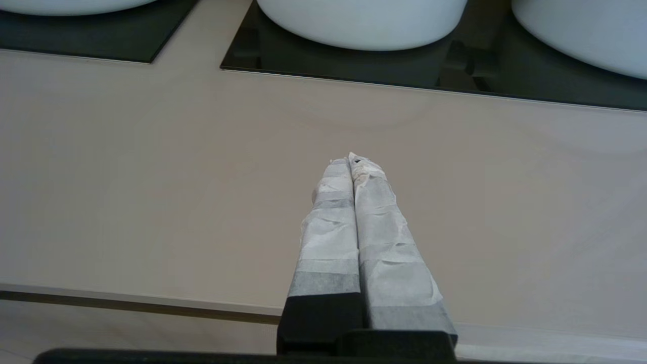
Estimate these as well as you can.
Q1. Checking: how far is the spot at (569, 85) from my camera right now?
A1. roughly 0.375m

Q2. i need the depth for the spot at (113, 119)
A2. roughly 0.312m

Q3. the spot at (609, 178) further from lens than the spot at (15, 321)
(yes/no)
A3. yes

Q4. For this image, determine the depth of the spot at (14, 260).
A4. roughly 0.225m

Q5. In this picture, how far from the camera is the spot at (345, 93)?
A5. roughly 0.349m

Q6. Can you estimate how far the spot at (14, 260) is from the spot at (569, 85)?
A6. roughly 0.550m

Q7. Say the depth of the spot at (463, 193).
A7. roughly 0.278m

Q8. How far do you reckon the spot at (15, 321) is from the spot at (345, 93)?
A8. roughly 0.321m

